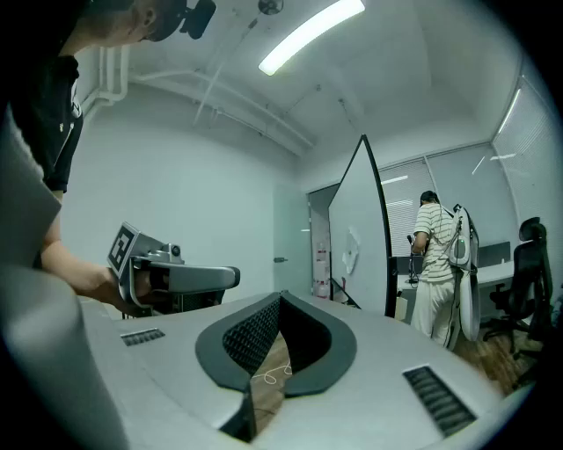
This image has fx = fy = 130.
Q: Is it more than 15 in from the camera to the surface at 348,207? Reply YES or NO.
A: YES
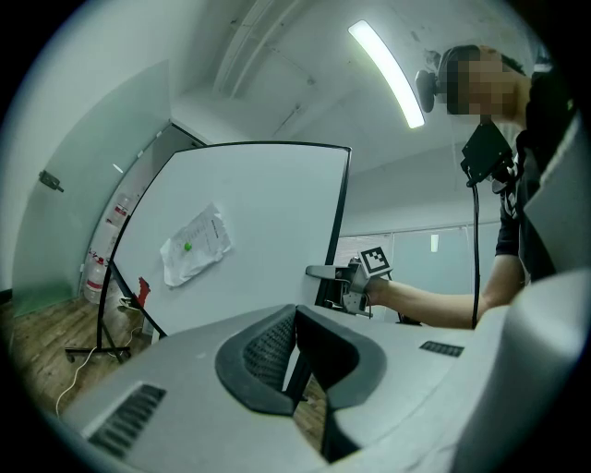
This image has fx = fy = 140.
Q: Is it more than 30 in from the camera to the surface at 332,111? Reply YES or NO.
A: YES
